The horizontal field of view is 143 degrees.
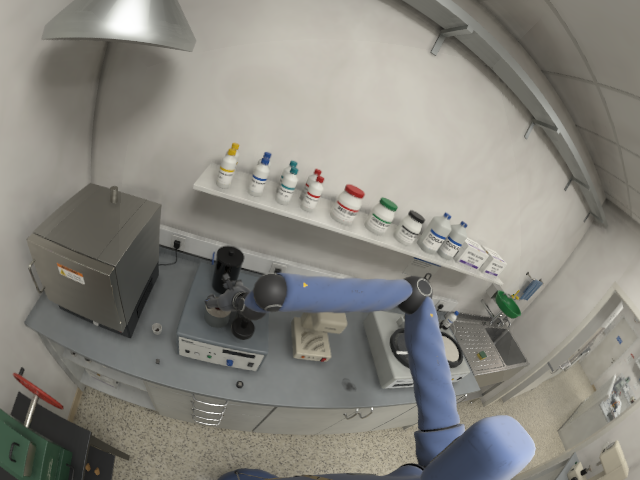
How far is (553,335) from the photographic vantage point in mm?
1817

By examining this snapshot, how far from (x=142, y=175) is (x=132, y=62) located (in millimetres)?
555

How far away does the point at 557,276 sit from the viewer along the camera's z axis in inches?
77.81

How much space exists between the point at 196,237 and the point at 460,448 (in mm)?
1341

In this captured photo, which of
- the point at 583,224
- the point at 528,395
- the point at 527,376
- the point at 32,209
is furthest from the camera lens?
the point at 528,395

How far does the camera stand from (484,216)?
1403mm

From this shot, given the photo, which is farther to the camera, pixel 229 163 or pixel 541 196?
pixel 541 196

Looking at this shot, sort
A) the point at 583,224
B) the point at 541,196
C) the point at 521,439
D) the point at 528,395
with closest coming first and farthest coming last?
the point at 521,439 → the point at 541,196 → the point at 583,224 → the point at 528,395

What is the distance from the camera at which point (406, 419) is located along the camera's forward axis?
1524mm

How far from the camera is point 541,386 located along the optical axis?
2.948 m

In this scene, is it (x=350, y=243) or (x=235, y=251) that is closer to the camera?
(x=235, y=251)

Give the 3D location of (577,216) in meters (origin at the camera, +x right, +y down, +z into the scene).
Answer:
(2.465, -0.225, 1.548)

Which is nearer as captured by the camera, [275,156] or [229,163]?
[229,163]

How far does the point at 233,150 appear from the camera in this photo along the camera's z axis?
0.836 m

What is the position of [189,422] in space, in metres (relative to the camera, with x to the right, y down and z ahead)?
(-0.886, 1.239, 1.265)

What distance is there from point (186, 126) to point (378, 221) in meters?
0.946

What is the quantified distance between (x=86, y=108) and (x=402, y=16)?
1458mm

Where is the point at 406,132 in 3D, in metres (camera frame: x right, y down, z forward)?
(0.401, -0.499, 1.068)

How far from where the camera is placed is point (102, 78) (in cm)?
69.9

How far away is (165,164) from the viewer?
1.011m

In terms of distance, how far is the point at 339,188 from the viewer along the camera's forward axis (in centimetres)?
120.2

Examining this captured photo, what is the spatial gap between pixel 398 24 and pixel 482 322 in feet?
8.349

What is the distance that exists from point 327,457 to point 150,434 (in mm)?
1266
